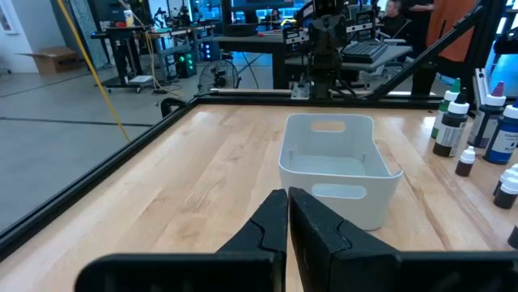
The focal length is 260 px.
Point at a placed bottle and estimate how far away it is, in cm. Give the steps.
Position in the image: (456, 117)
Edges: (443, 156), (464, 87)
Apparent size = sqrt((464 - 443)^2 + (156 - 87)^2) = 72 px
Actual size ≈ 12.1 cm
Distance = focal length * actual size / apparent size = 260 * 12.1 / 72 = 43.7 cm
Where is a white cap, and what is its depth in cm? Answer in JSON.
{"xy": [468, 154], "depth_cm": 40.6}
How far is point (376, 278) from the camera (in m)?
0.042
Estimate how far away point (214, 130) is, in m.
0.608
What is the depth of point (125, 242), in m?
0.315
